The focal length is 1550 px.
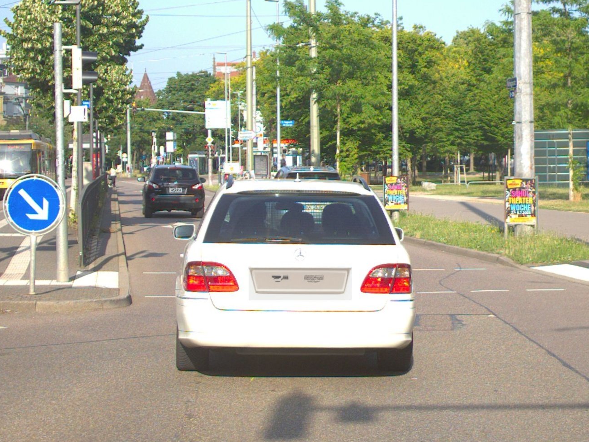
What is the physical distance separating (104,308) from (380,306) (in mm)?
6680

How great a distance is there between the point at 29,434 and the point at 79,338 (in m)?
5.04

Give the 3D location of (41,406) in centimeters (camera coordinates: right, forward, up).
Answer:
(-161, 991, -117)

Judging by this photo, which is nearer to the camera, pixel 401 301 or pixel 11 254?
pixel 401 301

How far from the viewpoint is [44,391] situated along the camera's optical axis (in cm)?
1059

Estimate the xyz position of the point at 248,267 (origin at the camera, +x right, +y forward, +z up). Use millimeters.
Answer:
(-307, 10467, -310)

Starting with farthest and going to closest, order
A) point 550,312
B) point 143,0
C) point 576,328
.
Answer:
point 143,0 → point 550,312 → point 576,328

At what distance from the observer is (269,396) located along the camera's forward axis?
10.4 m

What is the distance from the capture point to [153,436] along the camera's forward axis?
29.0 ft

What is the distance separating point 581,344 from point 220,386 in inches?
158

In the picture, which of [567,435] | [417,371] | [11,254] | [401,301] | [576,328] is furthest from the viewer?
[11,254]

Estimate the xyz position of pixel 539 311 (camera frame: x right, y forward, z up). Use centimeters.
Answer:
(259, 1627, -95)

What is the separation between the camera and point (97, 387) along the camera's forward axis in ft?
35.3

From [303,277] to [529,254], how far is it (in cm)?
1460

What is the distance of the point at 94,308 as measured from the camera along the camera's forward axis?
1662cm

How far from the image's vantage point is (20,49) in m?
33.6

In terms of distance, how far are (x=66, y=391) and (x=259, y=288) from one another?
4.86ft

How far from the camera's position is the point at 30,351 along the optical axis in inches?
508

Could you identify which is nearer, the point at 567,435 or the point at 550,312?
the point at 567,435

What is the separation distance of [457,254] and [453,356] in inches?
541

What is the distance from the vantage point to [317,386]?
1082 cm

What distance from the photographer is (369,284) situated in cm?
1049
